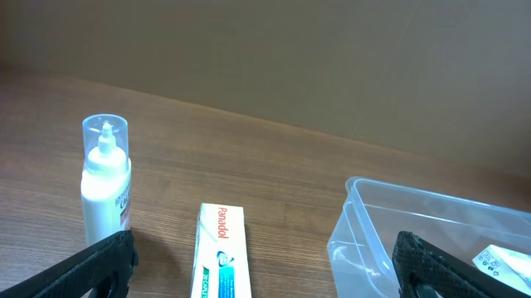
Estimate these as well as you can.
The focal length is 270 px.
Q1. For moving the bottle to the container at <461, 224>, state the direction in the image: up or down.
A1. down

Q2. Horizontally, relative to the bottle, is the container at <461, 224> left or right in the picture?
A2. right

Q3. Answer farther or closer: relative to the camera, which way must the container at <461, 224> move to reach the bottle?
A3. closer

